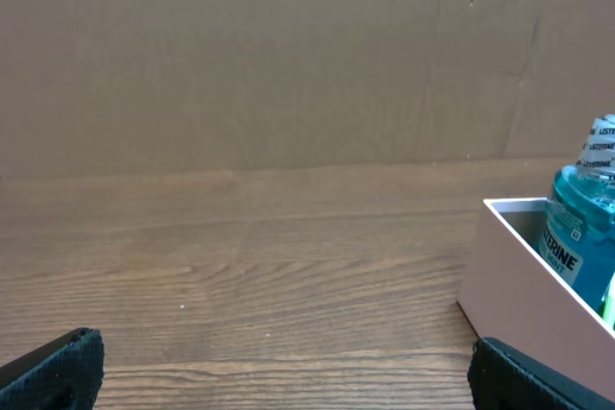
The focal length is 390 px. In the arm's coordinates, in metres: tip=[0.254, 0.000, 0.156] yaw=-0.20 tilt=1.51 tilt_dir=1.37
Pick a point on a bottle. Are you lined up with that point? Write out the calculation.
Bottle: at (600, 220)
Spot straight below the gripper: below the image
Error right in the image ≈ 0.183 m
Error up in the image ≈ 0.127 m
Image right, in the arm's axes = (cos(yaw), sin(yaw)) = (cos(-0.20), sin(-0.20)) = (0.980, -0.199)
Image up, in the arm's axes = (-sin(yaw), cos(yaw)) = (0.199, 0.980)
Move = error right × image right + error up × image up = 0.183 × (0.980, -0.199) + 0.127 × (0.199, 0.980) = (0.205, 0.088) m
Target = tip + move = (0.254, 0.000) + (0.205, 0.088) = (0.459, 0.088) m
Distance to move = √(0.205² + 0.088²) = 0.223 m
Lined up (within 0.02 m)? 0.223 ≥ 0.02, so no
